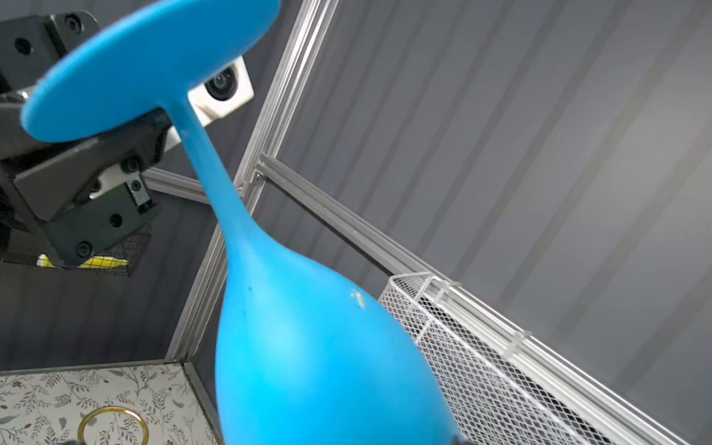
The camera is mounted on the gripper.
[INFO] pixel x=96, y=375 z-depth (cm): 59.2
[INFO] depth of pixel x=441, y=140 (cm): 52.9
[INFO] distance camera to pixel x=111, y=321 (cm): 65.2
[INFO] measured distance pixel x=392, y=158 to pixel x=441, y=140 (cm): 7.3
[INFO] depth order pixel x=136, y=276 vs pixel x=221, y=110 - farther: pixel x=136, y=276
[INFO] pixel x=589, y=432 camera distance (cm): 36.0
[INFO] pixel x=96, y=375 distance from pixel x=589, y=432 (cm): 72.9
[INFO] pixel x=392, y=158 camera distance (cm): 57.1
